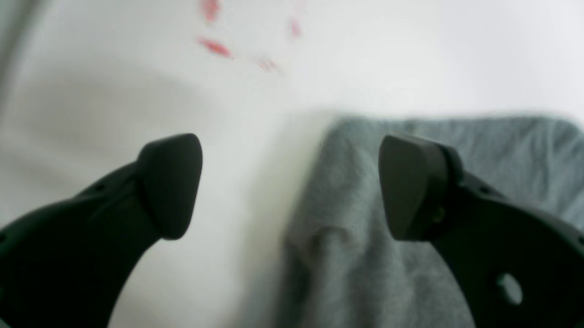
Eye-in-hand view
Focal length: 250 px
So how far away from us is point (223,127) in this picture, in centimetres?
20.5 centimetres
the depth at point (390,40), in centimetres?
21.1 centimetres
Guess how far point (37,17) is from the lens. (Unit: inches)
8.5 inches
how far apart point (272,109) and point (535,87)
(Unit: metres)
0.224 metres
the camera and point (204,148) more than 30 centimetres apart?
no
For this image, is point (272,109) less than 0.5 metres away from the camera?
yes
